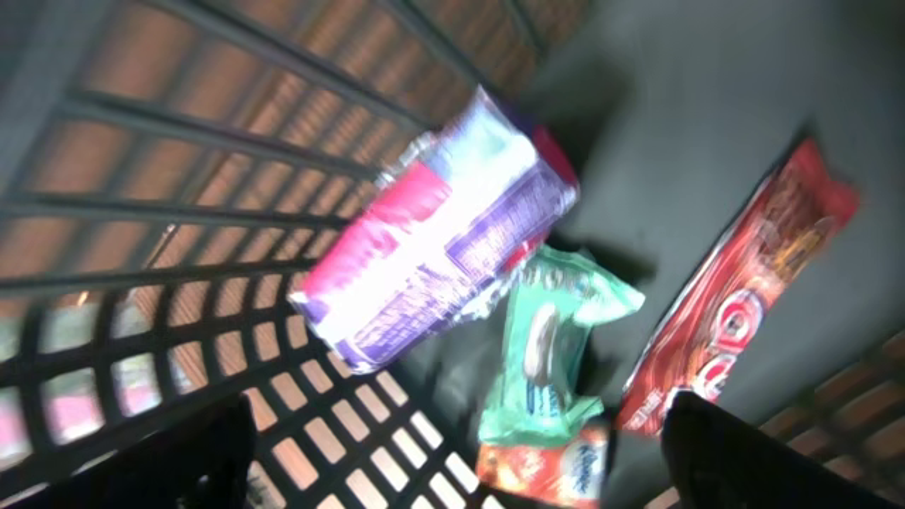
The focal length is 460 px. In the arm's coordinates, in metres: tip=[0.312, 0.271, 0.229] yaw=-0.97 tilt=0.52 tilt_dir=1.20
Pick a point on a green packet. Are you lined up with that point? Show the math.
Green packet: at (570, 297)
Spot straight below the gripper: (548, 306)
Error right in the image ≈ 0.012 m
Error up in the image ≈ 0.005 m
Image right, in the arm's axes = (cos(yaw), sin(yaw)) = (cos(-0.97), sin(-0.97)) = (0.565, -0.825)
Image up, in the arm's axes = (-sin(yaw), cos(yaw)) = (0.825, 0.565)
Move = error right × image right + error up × image up = 0.012 × (0.565, -0.825) + 0.005 × (0.825, 0.565) = (0.011, -0.007) m
Goal = tip + move = (0.312, 0.271) + (0.011, -0.007) = (0.323, 0.264) m
Distance to move = √(0.011² + (-0.007)²) = 0.013 m
Lined up (within 0.02 m)? 0.013 < 0.02, so yes
